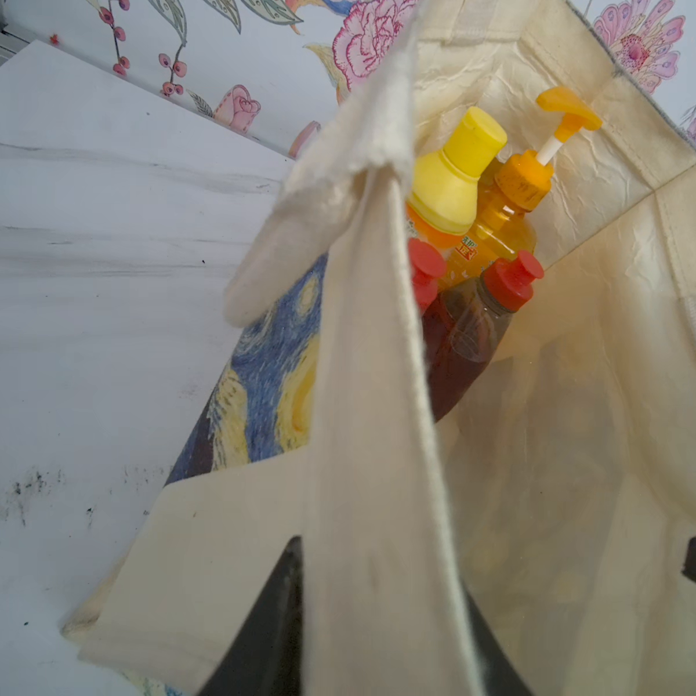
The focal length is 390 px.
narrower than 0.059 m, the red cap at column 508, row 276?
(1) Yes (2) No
1

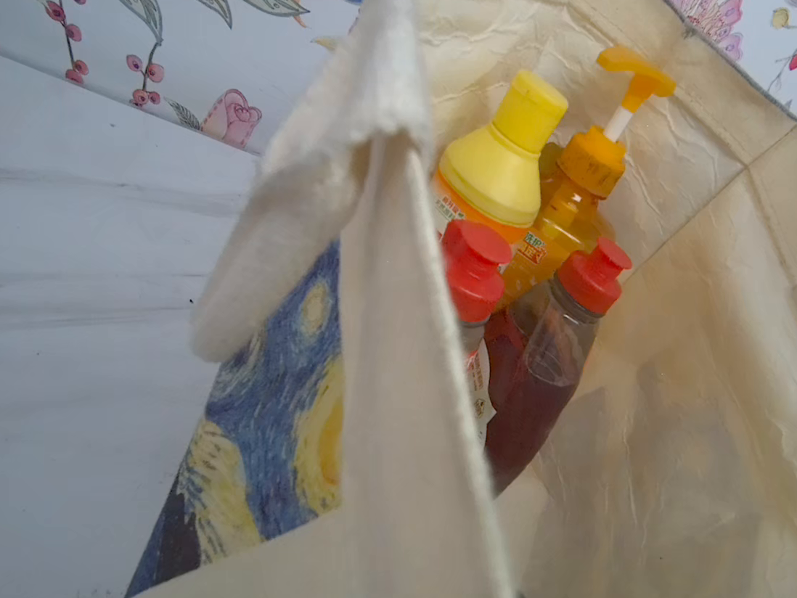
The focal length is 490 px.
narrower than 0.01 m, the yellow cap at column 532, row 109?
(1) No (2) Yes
1

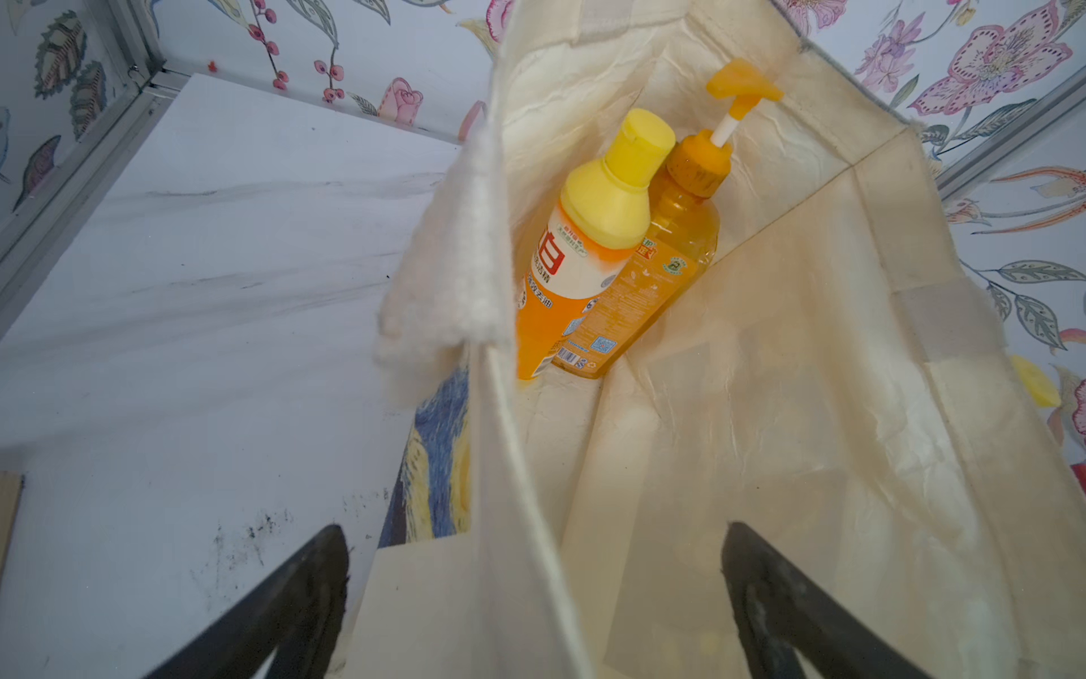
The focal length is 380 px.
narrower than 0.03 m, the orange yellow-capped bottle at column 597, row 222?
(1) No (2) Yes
1

